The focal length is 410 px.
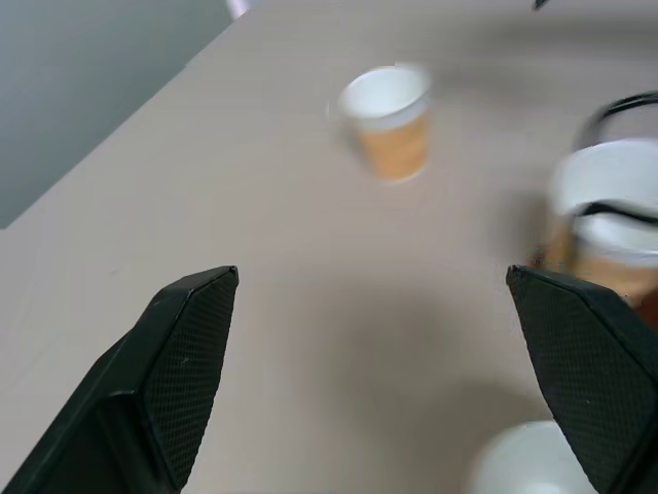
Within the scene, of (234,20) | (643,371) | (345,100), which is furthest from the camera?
(234,20)

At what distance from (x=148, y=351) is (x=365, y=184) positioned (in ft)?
1.140

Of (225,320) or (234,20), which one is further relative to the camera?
(234,20)

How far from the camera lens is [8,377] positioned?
0.383 meters

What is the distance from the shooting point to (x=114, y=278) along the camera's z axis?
0.419m

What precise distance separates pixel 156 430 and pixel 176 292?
25 mm

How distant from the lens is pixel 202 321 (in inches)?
3.08

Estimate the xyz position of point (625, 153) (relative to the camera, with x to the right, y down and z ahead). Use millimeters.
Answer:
(147, -47, 198)

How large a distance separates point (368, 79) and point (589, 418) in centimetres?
34.9

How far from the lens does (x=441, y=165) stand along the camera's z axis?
383mm

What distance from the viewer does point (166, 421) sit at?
0.210ft

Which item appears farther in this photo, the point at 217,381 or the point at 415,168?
the point at 415,168

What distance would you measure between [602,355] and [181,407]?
72 millimetres

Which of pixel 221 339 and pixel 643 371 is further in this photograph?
pixel 221 339

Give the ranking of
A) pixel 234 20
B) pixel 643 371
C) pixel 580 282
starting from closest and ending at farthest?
pixel 643 371 < pixel 580 282 < pixel 234 20

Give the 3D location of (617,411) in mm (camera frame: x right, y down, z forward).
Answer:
(47, 26, 65)

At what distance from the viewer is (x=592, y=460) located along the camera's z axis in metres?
0.071

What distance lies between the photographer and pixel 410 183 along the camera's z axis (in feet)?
1.248

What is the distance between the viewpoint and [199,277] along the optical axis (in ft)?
0.290

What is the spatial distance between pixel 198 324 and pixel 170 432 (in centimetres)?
1.9

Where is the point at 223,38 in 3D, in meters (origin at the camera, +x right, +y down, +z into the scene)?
(-0.203, -0.405, 0.775)

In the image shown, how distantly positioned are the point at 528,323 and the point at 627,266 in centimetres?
12.8

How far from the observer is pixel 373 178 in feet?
1.302
